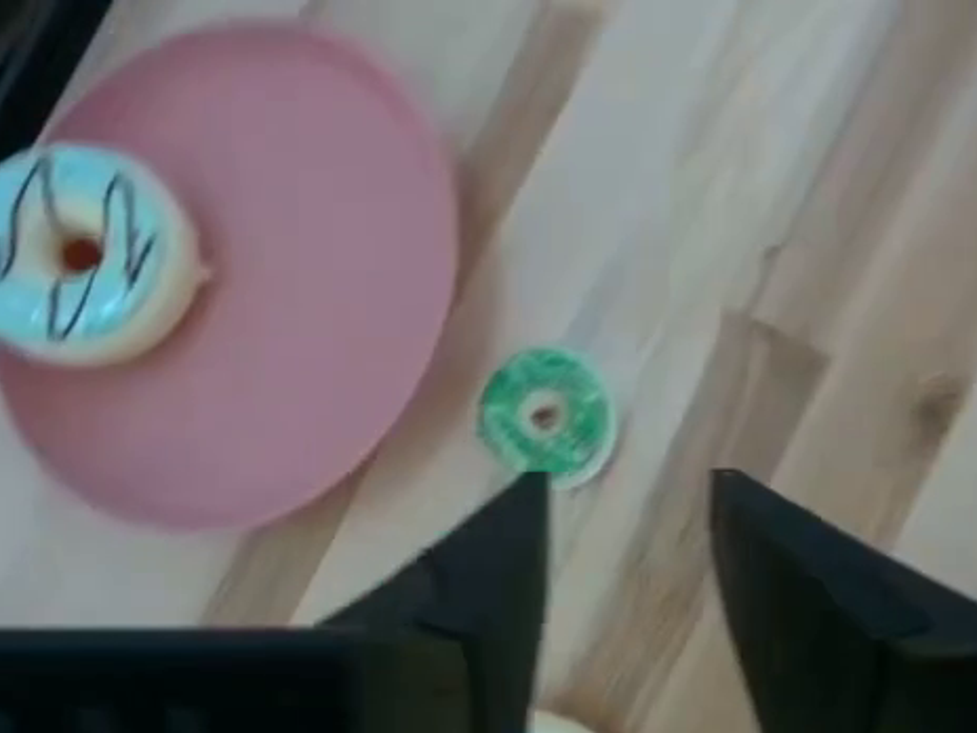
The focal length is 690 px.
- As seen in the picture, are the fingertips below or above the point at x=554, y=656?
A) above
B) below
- A
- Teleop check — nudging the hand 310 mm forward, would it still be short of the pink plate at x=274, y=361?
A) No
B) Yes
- A
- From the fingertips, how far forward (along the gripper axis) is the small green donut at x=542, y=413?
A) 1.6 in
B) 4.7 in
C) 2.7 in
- B
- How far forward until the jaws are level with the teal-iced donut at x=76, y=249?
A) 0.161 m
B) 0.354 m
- A
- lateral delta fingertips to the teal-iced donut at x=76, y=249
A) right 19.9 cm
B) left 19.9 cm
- B
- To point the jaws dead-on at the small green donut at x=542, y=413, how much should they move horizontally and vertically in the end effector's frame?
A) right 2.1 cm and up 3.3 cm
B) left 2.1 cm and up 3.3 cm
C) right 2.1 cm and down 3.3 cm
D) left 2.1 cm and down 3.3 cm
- D
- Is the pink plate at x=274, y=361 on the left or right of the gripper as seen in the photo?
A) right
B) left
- B
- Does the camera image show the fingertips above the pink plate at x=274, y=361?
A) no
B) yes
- A
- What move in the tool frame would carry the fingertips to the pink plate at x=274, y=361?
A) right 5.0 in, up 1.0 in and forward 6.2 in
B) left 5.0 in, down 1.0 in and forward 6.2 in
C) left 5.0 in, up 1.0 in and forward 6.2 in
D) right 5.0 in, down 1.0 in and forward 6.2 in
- B
